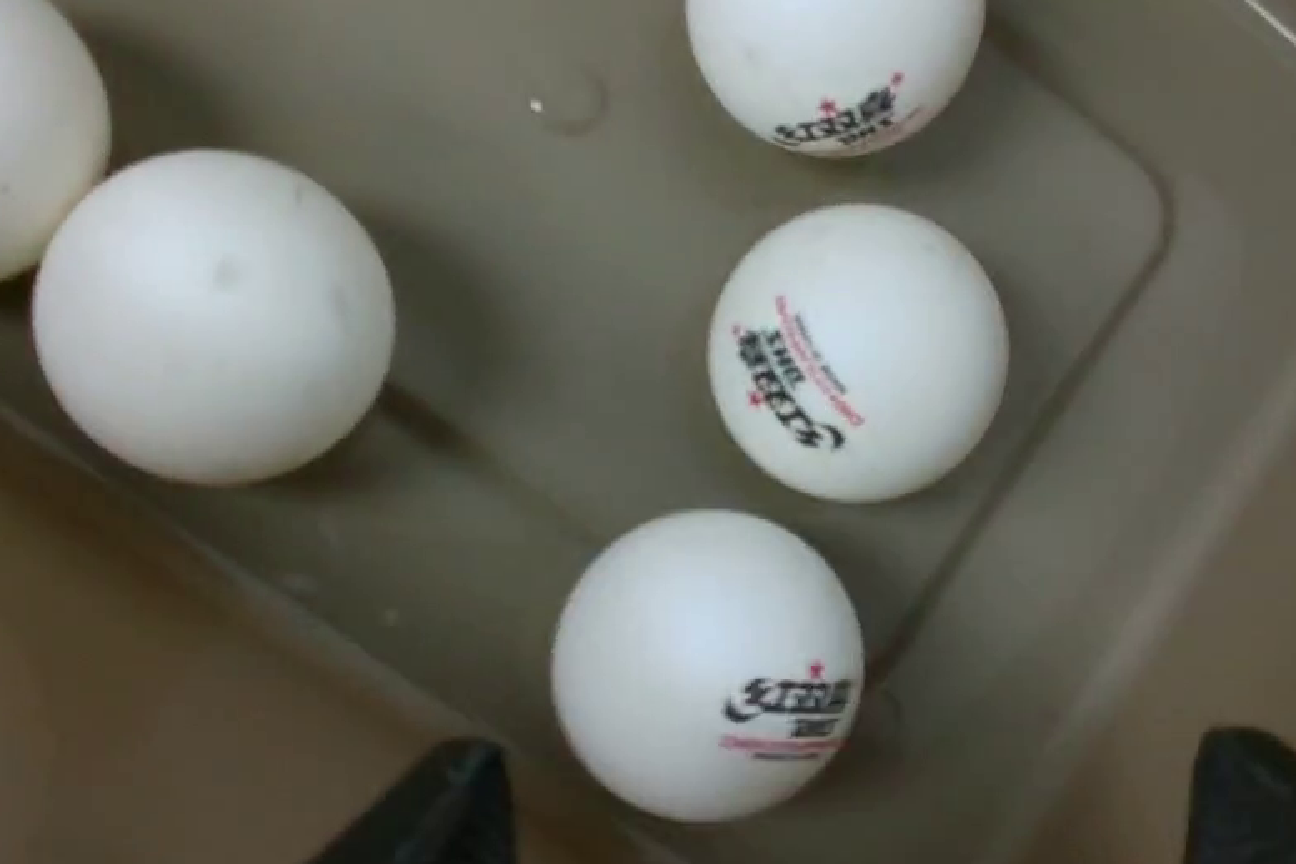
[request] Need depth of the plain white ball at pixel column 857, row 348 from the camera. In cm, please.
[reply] Close to 17.8 cm.
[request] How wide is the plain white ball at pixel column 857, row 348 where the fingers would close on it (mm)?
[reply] It's about 37 mm across.
